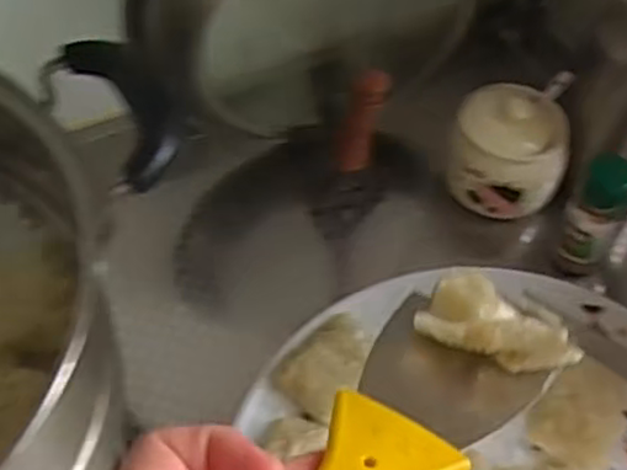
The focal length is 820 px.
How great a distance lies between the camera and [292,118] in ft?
2.56

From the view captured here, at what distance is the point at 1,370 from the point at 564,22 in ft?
2.21

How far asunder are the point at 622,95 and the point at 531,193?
0.11 metres

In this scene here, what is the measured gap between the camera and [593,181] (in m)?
0.66

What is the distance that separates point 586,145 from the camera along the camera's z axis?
0.74m

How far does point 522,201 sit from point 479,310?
16.15 inches

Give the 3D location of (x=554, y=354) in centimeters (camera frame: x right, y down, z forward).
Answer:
(9.7, 4.8, 32.7)

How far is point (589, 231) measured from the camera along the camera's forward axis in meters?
0.68

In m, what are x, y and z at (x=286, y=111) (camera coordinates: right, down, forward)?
(-0.026, -0.117, 0.779)

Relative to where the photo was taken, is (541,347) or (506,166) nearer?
(541,347)

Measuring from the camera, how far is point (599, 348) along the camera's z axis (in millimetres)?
662

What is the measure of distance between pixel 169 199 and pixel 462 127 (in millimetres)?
300

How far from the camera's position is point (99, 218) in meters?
0.41

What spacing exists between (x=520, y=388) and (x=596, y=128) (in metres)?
0.45

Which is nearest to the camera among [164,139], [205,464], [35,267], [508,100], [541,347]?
[205,464]

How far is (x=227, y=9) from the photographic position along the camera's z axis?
646mm

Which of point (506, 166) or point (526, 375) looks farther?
point (506, 166)

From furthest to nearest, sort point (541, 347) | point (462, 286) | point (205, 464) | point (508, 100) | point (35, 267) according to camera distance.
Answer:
point (508, 100) > point (35, 267) > point (462, 286) > point (541, 347) > point (205, 464)

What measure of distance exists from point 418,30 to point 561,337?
0.44 meters

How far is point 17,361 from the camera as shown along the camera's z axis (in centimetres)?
44.8

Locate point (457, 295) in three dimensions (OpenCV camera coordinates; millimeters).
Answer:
(63, 26, 354)

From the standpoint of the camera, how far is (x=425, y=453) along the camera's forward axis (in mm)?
283

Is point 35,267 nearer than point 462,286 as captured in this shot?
No
